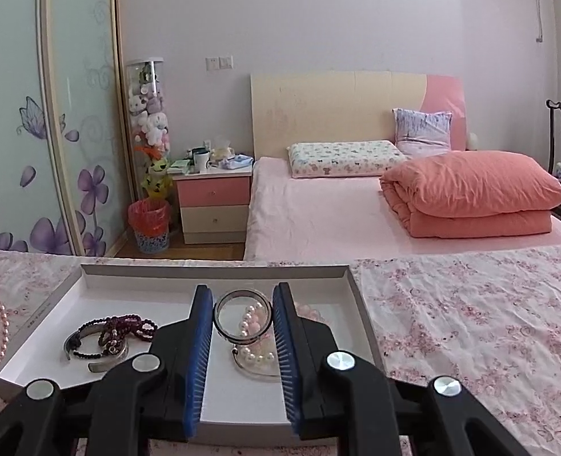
The spot at pixel (x=468, y=154) or the spot at pixel (x=233, y=184): which one is farther away from the camera?
a: the spot at pixel (x=468, y=154)
b: the spot at pixel (x=233, y=184)
b
closest to cam between the spot at pixel (x=32, y=28) and the spot at pixel (x=271, y=91)?
a: the spot at pixel (x=32, y=28)
b: the spot at pixel (x=271, y=91)
a
How far is the spot at pixel (x=477, y=232) from me, looking through this camera?
a: 7.40 m
b: 3.96 m
c: 2.12 m
d: 1.14 m
d
From this vantage point, how far off is the spot at pixel (x=140, y=84)?
a: 4.24 m
b: 1.93 m
b
Estimate the camera's range to the spot at pixel (x=187, y=222).
a: 0.99 m
b: 2.10 m
c: 0.22 m
d: 0.47 m
b
The spot at pixel (x=468, y=154) is how far from the spot at pixel (x=233, y=184)?
a: 5.03 m
b: 9.97 m
c: 1.28 m
d: 2.54 m
c
